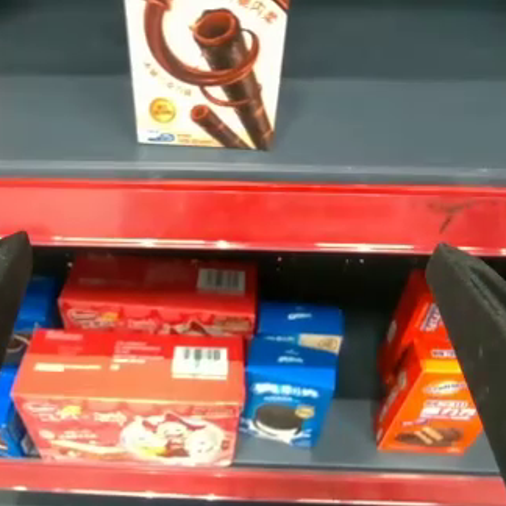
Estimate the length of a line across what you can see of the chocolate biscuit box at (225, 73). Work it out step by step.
Real size ≈ 8.3 cm
Endpoints: (131, 73), (280, 73)
Size in the image = 280 − 131 = 149 px
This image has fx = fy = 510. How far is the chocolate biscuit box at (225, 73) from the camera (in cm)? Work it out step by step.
Distance = focal length × real size / size in the image = 510 × 8.3 / 149 = 28.4 cm
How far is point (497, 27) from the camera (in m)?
0.441
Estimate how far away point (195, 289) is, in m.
0.568
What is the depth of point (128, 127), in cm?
33.1
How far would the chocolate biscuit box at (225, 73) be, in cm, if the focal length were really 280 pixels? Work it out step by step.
Distance = focal length × real size / size in the image = 280 × 8.3 / 149 = 15.6 cm
